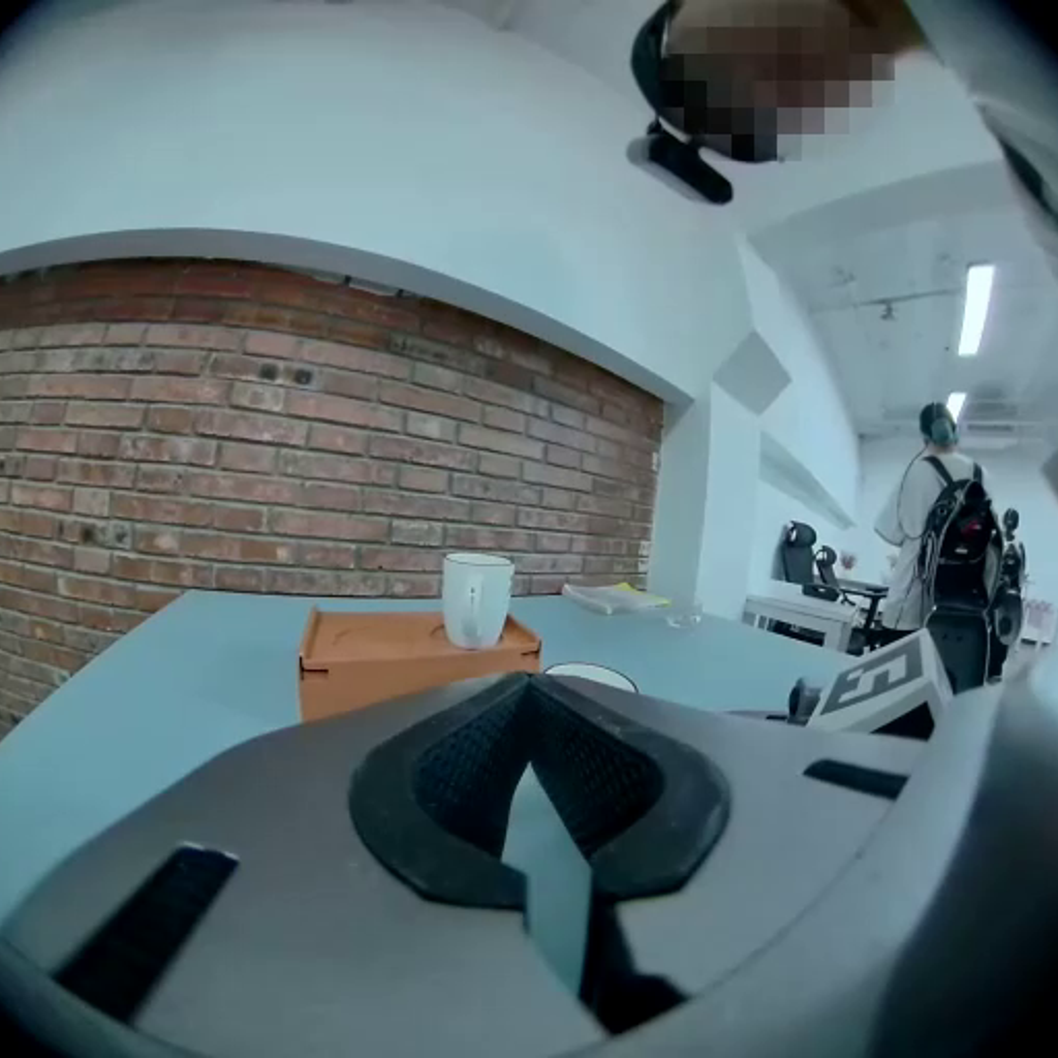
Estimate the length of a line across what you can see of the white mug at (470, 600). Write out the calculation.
Real size ≈ 6.7 cm
Edges: (443, 600), (509, 600)
Size in the image = 509 - 443 = 66 px
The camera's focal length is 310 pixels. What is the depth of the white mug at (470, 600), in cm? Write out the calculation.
Depth = focal length * real size / size in the image = 310 * 6.7 / 66 = 31.5 cm
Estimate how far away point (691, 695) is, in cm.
36.2
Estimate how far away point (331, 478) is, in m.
0.564
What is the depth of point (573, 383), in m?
0.821
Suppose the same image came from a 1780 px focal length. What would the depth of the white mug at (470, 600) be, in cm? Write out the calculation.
Depth = focal length * real size / size in the image = 1780 * 6.7 / 66 = 180.7 cm
